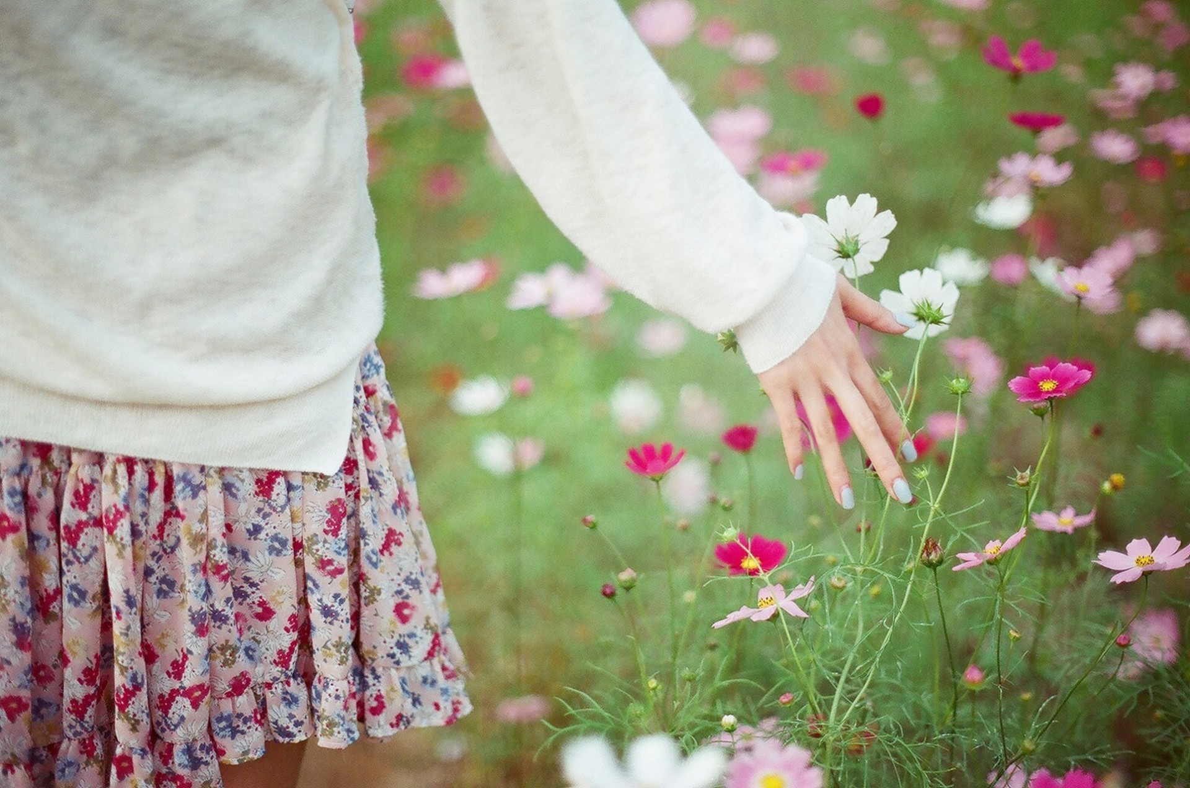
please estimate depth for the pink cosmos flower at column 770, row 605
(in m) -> 0.864
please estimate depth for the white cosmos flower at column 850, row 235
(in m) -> 0.888
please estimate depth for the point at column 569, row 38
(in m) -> 0.710
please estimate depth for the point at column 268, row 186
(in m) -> 0.772
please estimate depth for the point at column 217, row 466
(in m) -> 0.804
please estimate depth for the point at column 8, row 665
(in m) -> 0.794
